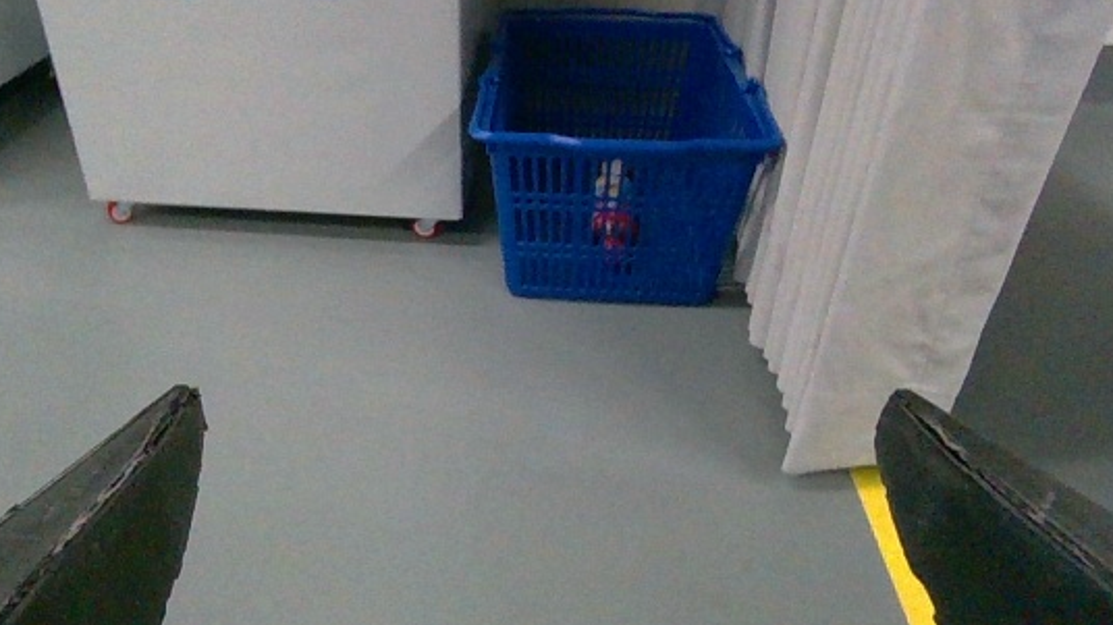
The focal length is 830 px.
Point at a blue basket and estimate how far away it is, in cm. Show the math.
Position in the image: (615, 202)
Edges: (487, 149), (759, 163)
Span in pixels = sqrt((759 - 487)^2 + (163 - 149)^2) = 272 px
Actual span ≈ 30.0 cm
Depth = focal length * actual span / span in pixels = 830 * 30.0 / 272 = 91.5 cm
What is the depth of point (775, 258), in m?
0.867
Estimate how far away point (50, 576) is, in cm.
7.1
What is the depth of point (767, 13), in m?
0.935
